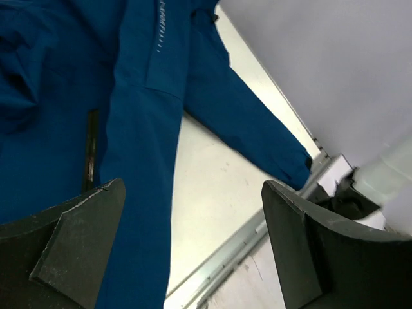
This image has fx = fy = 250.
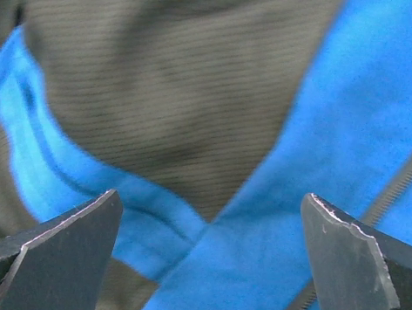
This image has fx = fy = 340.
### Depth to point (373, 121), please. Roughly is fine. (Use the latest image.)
7 inches

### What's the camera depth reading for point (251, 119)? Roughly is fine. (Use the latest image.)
7 inches

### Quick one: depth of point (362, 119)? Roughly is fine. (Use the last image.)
7 inches

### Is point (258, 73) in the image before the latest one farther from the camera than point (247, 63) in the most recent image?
yes

